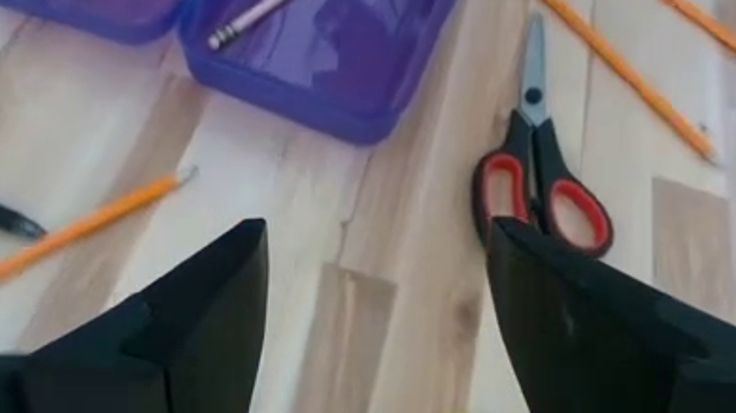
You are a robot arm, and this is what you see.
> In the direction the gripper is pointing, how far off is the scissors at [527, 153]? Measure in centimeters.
Roughly 23.3 cm.
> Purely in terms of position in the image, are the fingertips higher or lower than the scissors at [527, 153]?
Lower.
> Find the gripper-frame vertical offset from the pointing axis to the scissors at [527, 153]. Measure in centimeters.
7.3 cm down.
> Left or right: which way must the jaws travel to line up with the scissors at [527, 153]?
Right.
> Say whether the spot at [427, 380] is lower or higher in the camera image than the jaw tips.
Lower.
